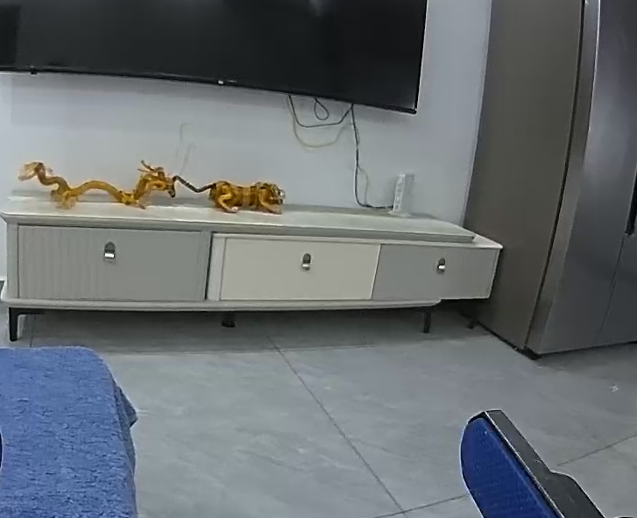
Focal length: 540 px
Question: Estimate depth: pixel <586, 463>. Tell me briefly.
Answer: In camera coordinates, pixel <586, 463> has a depth of 1.33 m.

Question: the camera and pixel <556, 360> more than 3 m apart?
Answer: no

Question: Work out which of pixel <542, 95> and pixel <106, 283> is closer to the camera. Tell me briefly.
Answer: The nearer to the camera, of pixel <542, 95> and pixel <106, 283>, is pixel <106, 283>.

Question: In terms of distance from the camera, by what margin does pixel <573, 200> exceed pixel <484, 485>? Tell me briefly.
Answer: How much farther pixel <573, 200> is than pixel <484, 485> from the camera: 1.71 m.

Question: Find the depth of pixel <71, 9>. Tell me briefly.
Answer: Relative to the camera, pixel <71, 9> sits at a depth of 1.44 m.

